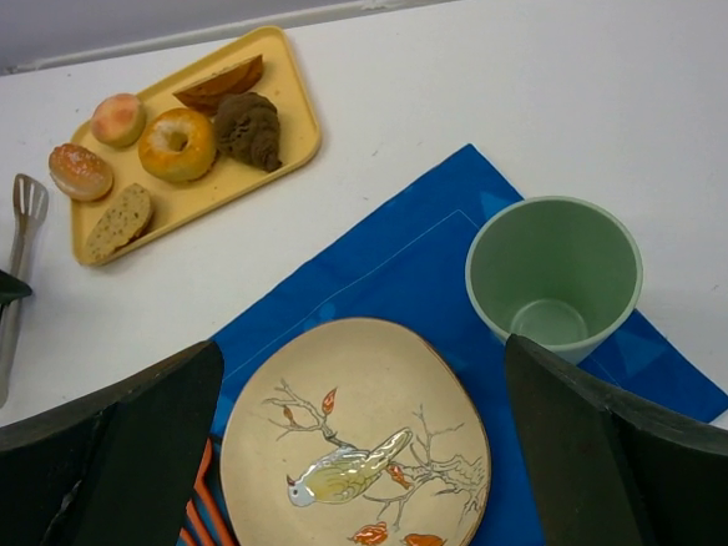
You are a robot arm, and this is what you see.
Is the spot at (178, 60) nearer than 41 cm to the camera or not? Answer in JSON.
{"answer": false}
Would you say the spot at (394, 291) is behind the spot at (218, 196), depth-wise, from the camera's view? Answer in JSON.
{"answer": false}
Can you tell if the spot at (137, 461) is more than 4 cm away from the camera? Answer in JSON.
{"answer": true}
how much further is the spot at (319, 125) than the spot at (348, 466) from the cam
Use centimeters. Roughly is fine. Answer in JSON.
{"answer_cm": 16}
